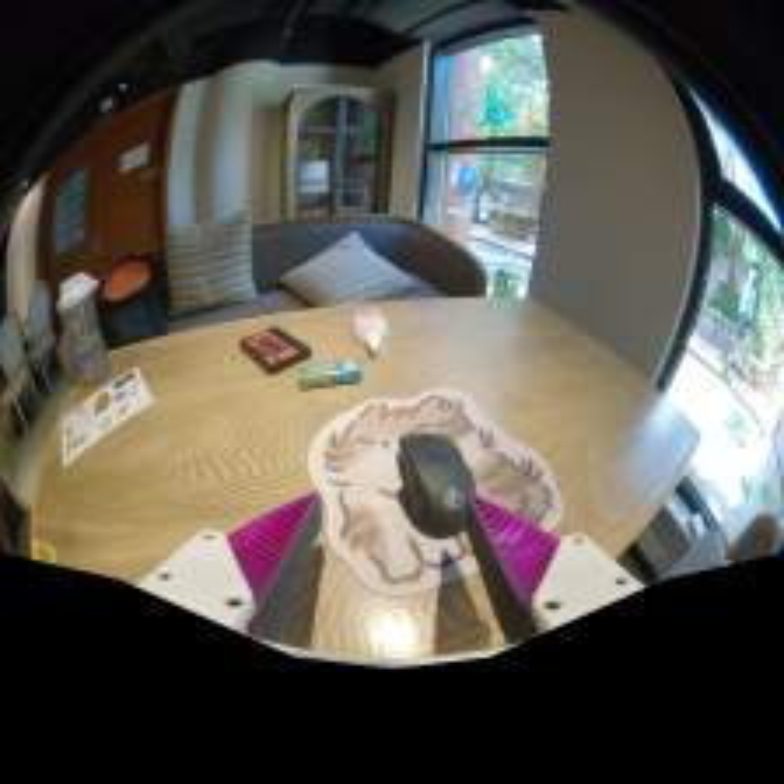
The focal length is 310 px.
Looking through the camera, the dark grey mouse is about 26 centimetres away.
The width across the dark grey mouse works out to 6 centimetres.
